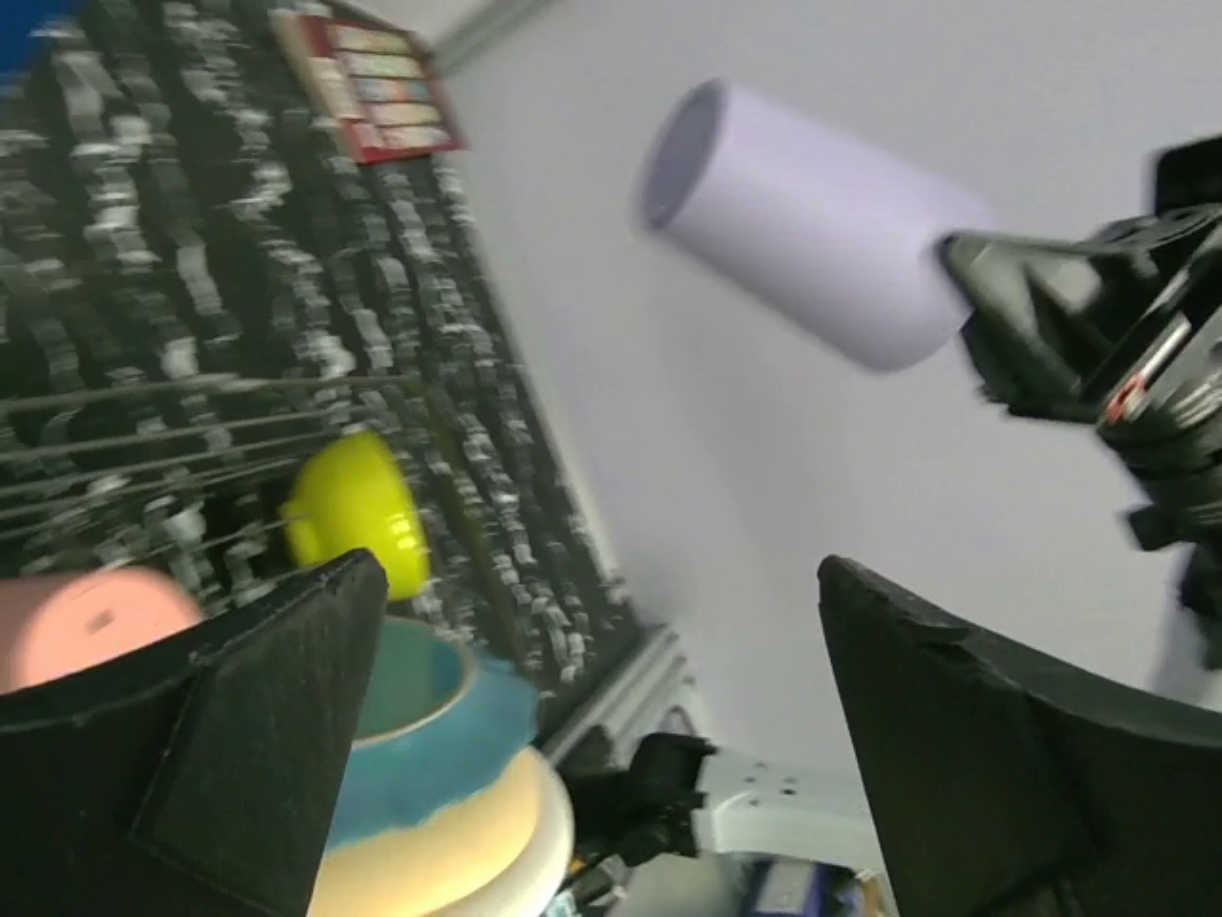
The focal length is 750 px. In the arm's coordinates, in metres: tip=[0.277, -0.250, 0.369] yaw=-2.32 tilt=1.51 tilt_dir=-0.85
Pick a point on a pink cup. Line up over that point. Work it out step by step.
Pink cup: pixel (65, 621)
Where the gripper would land: left of the image
Gap right in the image ~ -0.020 m (measured parallel to the ground, though from here the point appears right of the landing spot)
Gap up in the image ~ 0.025 m
Image right, in the arm's axes = (cos(yaw), sin(yaw)) = (cos(-2.32), sin(-2.32)) = (-0.681, -0.732)
Image up, in the arm's axes = (-sin(yaw), cos(yaw)) = (0.732, -0.681)
Move = gap right * image right + gap up * image up = -0.020 * (-0.681, -0.732) + 0.025 * (0.732, -0.681) = (0.032, -0.002) m
New position = tip + move = (0.277, -0.250) + (0.032, -0.002) = (0.309, -0.252) m
Length of the move = sqrt(0.032**2 + (-0.002)**2) = 0.032 m
Lined up before moving (within 0.02 m)? 0.032 >= 0.02, so no
